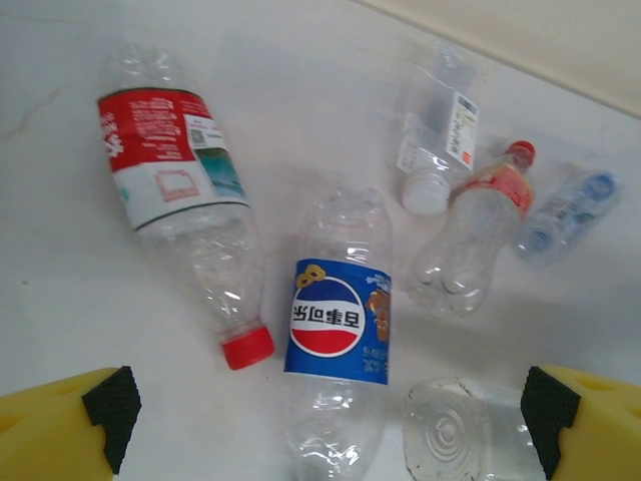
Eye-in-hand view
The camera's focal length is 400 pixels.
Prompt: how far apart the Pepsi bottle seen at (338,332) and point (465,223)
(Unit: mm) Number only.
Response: 158

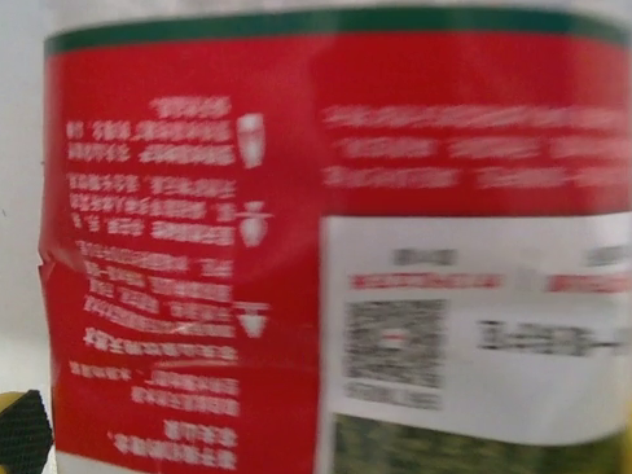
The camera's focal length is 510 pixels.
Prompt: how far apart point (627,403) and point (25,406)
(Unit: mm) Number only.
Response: 96

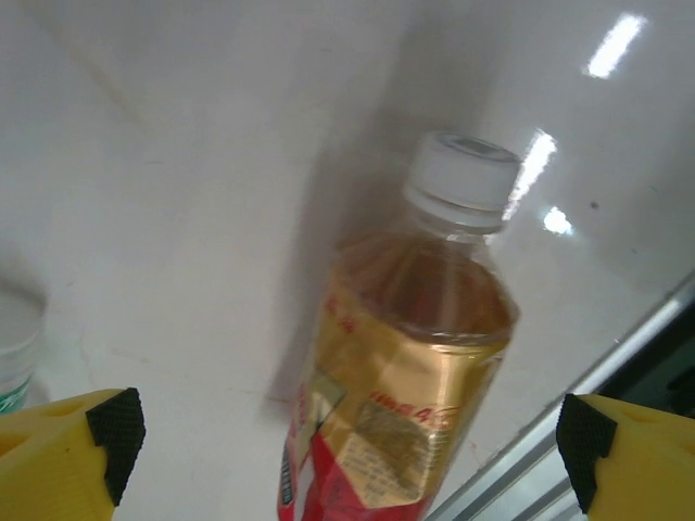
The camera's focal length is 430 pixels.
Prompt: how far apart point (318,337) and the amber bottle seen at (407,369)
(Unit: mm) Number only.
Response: 36

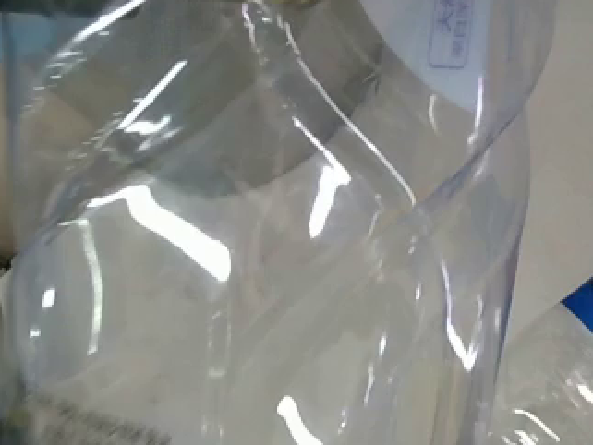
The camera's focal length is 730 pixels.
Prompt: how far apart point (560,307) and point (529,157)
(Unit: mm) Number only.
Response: 121

